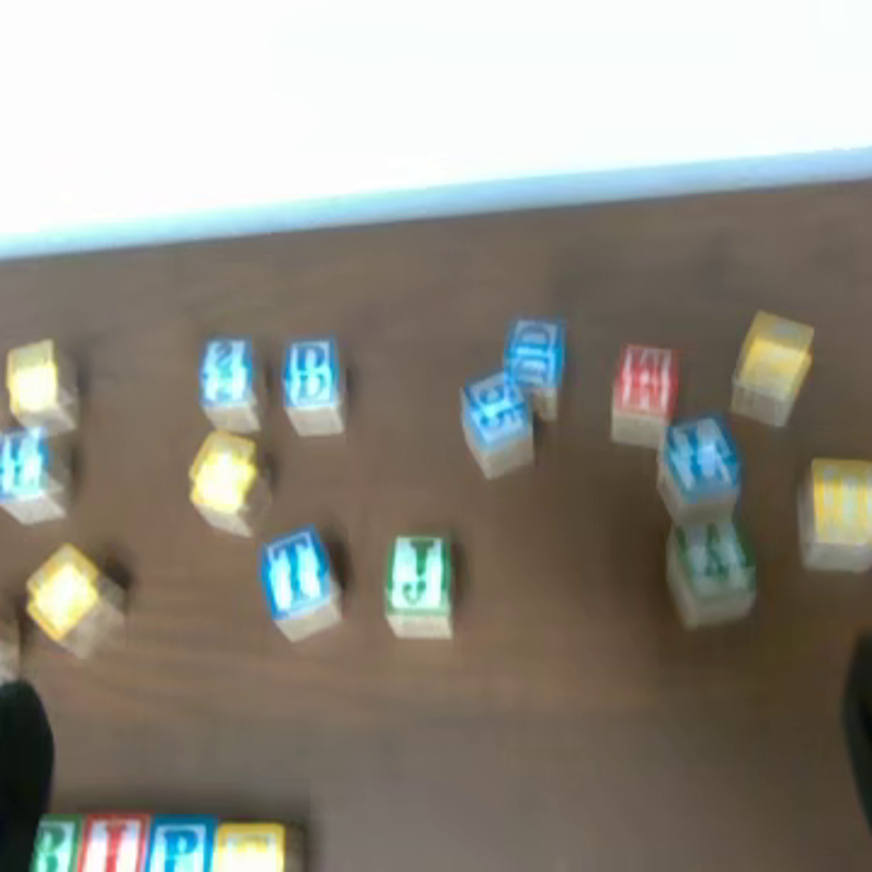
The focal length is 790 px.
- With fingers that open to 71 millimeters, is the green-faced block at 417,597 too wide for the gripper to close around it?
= No
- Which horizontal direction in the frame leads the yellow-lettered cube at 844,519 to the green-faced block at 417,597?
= left
